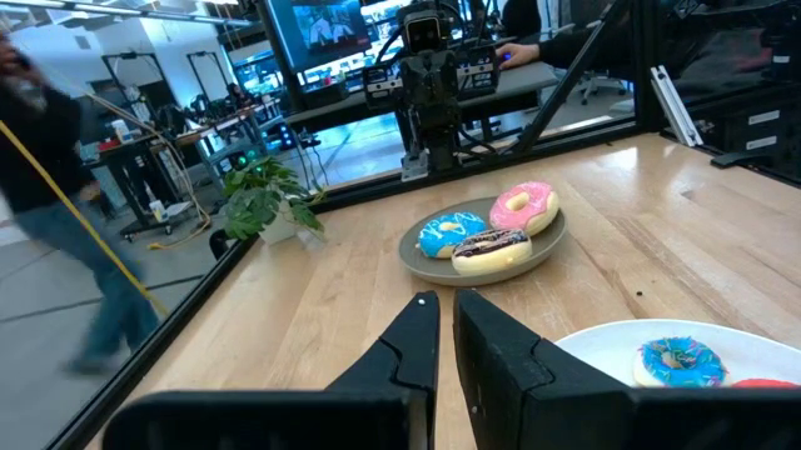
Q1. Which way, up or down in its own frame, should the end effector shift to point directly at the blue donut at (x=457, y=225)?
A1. down

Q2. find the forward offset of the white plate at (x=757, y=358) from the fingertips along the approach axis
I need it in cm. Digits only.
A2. 10.1

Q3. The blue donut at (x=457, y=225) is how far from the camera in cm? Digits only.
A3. 47.6

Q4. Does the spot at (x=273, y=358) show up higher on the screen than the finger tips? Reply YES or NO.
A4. NO

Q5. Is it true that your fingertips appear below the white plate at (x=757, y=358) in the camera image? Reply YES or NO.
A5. NO

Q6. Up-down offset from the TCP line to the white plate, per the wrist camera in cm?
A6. down 9.8

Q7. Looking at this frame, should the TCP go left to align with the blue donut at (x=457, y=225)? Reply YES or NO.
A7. NO

